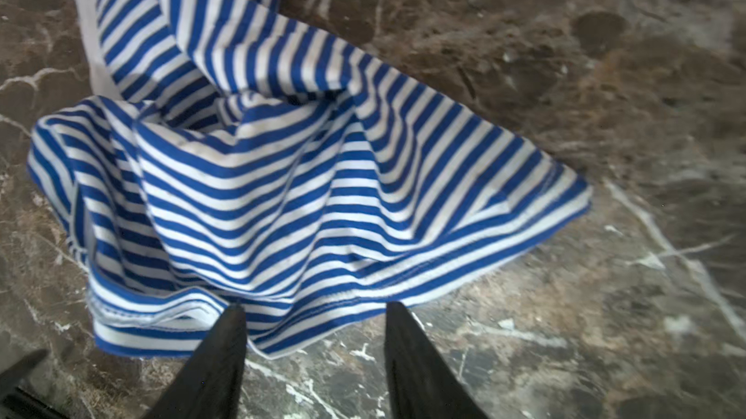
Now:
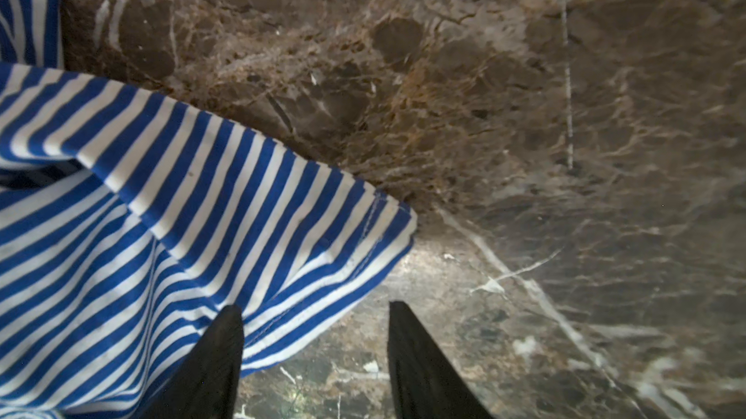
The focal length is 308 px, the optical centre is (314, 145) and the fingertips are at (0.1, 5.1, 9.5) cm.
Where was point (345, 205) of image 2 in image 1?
[523, 167]
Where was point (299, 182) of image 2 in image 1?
[479, 143]
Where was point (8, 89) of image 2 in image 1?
[276, 32]
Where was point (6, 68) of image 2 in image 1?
[273, 16]
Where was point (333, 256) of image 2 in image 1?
[510, 207]
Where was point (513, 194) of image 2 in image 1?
[690, 178]
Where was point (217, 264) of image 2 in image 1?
[411, 196]
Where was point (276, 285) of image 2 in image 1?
[450, 225]
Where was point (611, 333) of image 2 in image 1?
out of view
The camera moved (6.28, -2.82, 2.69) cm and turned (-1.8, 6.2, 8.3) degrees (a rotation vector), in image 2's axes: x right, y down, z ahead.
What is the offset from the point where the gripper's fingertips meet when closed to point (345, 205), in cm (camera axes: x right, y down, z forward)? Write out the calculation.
Same point in image 1: (523, 167)
Lens distortion: small
With the camera's turn undone = (523, 167) rotated by (1.8, -6.2, -8.3) degrees = (478, 130)
Shift in x = 478 - 345 = 133 px
Pixels from centre = 478 - 314 = 164 px
Depth = (focal length × move right - pixels from centre × move ahead) / shift = (308 × 6.28 - 164 × 2.69) / 133 = (1934.24 - 441.16) / 133 = 1493.08 / 133 = 11.2 cm
Right of the camera = (x - centre x) × depth / focal length = (345 - 314) × 11.2 / 308 = 1.1 cm
Down from the camera = (y - centre y) × depth / focal length = (205 - 145) × 11.2 / 308 = 2.2 cm
From the fingertips = (right, down, depth) - fingertips = (1.1, 2.2, 11.2) - (0.1, 5.1, 9.5) = (1.0, -2.9, 1.7) cm
Between the fingers? no
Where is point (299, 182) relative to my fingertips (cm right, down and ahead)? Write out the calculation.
Same point in image 1: (479, 143)
Lens distortion: small
With the camera's turn undone = (479, 143) rotated by (1.8, -6.2, -8.3) degrees = (436, 113)
Shift in x = 436 - 299 = 137 px
Pixels from centre = 436 - 314 = 122 px
Depth = (focal length × move right - pixels from centre × move ahead) / shift = (308 × 6.28 - 122 × 2.69) / 137 = (1934.24 - 328.18) / 137 = 1606.06 / 137 = 11.7 cm
Right of the camera = (x - centre x) × depth / focal length = (299 - 314) × 11.7 / 308 = -0.6 cm
Down from the camera = (y - centre y) × depth / focal length = (182 - 145) × 11.7 / 308 = 1.4 cm
From the fingertips = (right, down, depth) - fingertips = (-0.6, 1.4, 11.7) - (0.1, 5.1, 9.5) = (-0.7, -3.7, 2.2) cm
Between the fingers? no
